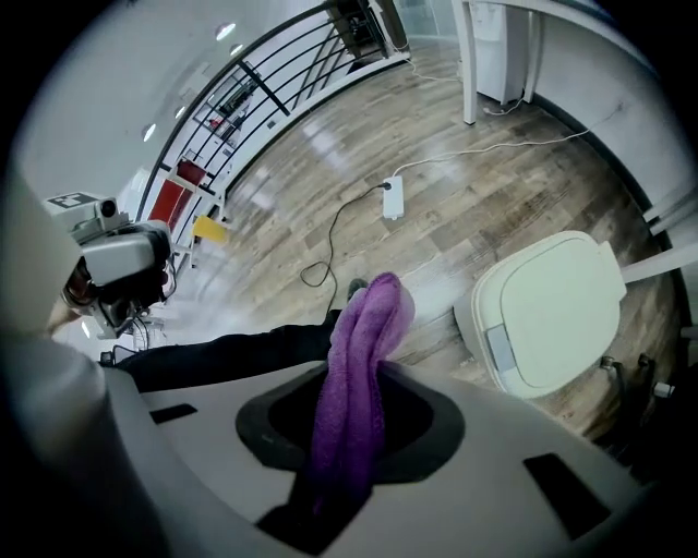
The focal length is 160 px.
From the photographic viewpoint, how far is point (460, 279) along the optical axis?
0.539 metres

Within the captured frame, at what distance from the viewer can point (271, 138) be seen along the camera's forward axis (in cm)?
143.3

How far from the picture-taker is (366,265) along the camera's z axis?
27.88 inches

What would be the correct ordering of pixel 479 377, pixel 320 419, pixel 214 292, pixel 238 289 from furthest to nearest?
1. pixel 214 292
2. pixel 238 289
3. pixel 479 377
4. pixel 320 419

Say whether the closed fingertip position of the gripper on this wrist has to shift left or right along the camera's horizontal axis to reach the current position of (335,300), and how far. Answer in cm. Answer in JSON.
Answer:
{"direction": "left", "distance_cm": 7.1}

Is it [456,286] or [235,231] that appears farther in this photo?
[235,231]

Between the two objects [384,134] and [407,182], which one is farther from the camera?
[384,134]

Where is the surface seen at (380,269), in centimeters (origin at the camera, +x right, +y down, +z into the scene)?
(11.4, -4.7, 67.9)

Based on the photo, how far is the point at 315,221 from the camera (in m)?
0.892

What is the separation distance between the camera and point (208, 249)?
5.286ft

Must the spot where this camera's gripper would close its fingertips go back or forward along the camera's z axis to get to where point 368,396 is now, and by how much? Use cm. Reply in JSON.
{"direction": "back", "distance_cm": 2.3}

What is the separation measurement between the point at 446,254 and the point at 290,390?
65.9cm

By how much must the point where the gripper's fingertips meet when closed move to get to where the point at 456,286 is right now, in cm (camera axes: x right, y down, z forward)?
(38.3, -3.4, 43.5)

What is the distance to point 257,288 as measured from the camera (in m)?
1.002

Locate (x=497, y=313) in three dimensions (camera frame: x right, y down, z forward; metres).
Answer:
(0.189, 0.042, 0.172)

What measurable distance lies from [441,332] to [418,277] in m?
0.222

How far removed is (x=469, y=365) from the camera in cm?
46.7

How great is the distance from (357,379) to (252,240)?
1.377m

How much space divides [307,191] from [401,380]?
116.5 cm

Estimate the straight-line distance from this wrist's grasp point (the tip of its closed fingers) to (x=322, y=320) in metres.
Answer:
0.668

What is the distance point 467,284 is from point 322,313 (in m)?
0.616

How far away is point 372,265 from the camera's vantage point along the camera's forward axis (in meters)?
0.697

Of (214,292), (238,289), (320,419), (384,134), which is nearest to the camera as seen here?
(320,419)

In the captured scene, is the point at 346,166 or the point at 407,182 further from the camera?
the point at 346,166

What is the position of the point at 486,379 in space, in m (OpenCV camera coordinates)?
(0.467, 0.345, 0.428)

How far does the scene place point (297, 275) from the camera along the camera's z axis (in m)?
0.869

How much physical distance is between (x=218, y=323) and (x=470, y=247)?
5.901 ft
